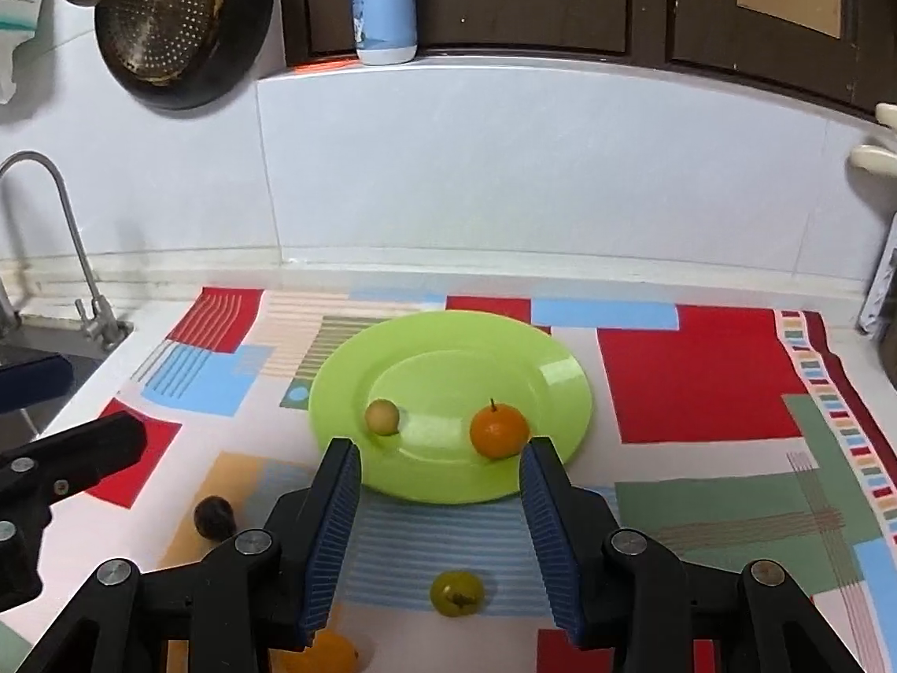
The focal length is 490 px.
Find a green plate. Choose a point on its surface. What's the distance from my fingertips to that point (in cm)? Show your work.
Where the fingertips would meet: at (444, 453), depth ≈ 12.9 cm
Green plate: at (512, 362), depth ≈ 41.3 cm
Ahead = object depth - fingertip depth = 41.3 - 12.9 = 28.4 cm
Right of the fingertips ≈ 6.1 cm
Down from the fingertips ≈ 0.0 cm
Straight-line distance = √(ahead² + right² + down²) = √(28.4² + 6.1² + 0.0²) = 29.0 cm
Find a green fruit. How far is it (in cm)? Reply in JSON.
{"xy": [457, 592], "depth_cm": 22.4}
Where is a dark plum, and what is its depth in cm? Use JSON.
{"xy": [215, 517], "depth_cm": 26.3}
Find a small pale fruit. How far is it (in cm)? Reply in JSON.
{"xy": [382, 415], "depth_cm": 34.2}
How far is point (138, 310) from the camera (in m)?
0.529
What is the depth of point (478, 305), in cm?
48.2
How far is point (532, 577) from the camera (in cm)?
25.3
